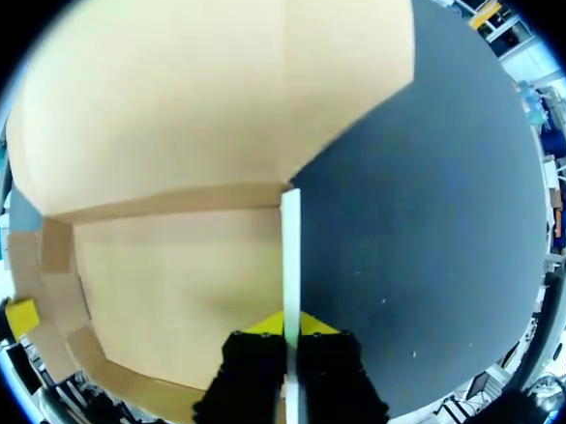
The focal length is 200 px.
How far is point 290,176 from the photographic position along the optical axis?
0.361ft

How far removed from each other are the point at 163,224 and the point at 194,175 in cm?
3.8

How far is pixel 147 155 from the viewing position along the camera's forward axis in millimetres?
113

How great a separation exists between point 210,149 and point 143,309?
4.77 inches

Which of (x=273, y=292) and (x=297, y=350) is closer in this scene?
(x=297, y=350)

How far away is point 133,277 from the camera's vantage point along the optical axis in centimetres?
11.1

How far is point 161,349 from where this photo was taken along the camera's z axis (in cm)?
10.8

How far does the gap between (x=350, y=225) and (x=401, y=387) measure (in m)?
0.153

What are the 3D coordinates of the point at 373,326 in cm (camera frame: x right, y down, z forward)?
(5.8, 7.1, 10.3)

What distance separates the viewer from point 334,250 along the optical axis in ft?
0.351

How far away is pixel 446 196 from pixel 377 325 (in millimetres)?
101

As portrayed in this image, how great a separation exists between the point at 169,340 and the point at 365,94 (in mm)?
221

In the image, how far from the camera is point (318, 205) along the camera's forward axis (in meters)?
0.109

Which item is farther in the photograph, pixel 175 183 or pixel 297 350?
pixel 175 183

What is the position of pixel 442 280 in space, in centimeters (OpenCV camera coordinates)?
(11.3, 4.5, 10.5)

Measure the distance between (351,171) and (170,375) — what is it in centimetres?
19.3

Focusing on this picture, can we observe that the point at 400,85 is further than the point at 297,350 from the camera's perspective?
Yes

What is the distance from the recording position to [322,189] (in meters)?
0.109

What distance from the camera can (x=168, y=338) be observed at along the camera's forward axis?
108 millimetres

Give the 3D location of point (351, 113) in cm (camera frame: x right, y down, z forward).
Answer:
(4.2, -6.3, 11.2)

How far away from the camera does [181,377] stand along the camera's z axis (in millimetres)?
100
